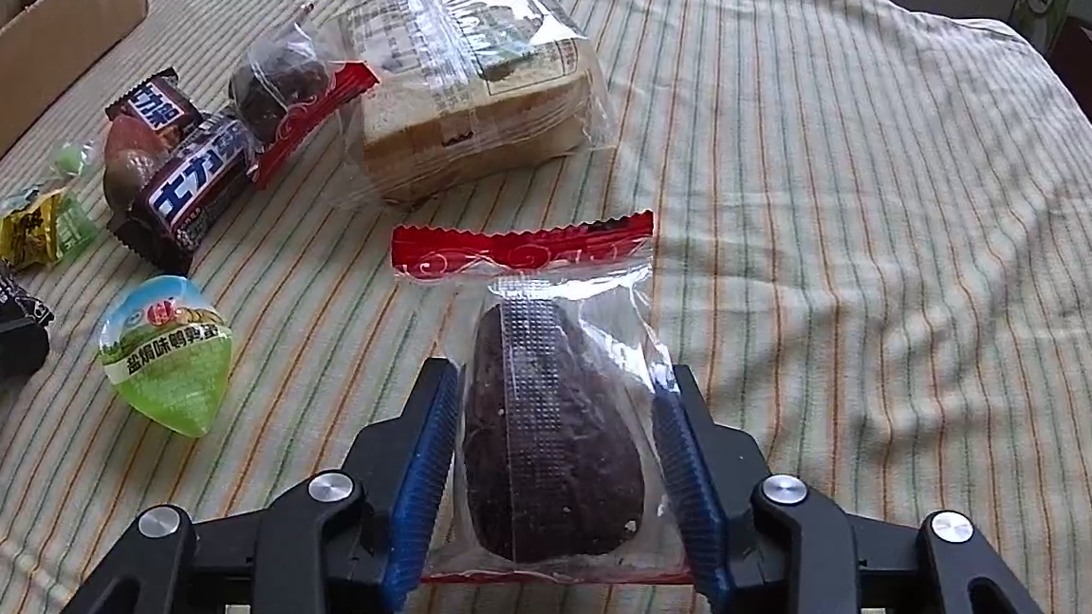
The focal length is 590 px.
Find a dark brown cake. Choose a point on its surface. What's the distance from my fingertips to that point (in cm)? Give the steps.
Where the fingertips would meet: at (554, 390), depth ≈ 12.9 cm
Dark brown cake: at (548, 444), depth ≈ 9.3 cm
Forward = object depth - fingertip depth = 9.3 - 12.9 = -3.6 cm
Right of the fingertips ≈ -0.1 cm
Down from the fingertips ≈ -0.1 cm
Total distance = √(forward² + right² + down²) = √((-3.6)² + (-0.1)² + (-0.1)²) = 3.6 cm
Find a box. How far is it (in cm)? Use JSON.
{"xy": [74, 16], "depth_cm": 25.3}
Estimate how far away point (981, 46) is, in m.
0.258
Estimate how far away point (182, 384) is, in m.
0.126
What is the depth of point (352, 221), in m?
0.187
